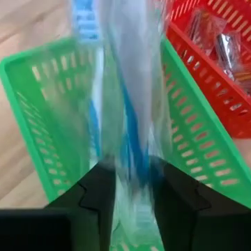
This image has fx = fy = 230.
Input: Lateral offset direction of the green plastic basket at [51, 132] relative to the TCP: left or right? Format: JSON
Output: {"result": "left"}
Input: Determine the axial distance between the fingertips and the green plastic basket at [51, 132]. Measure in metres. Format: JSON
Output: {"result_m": 0.07}
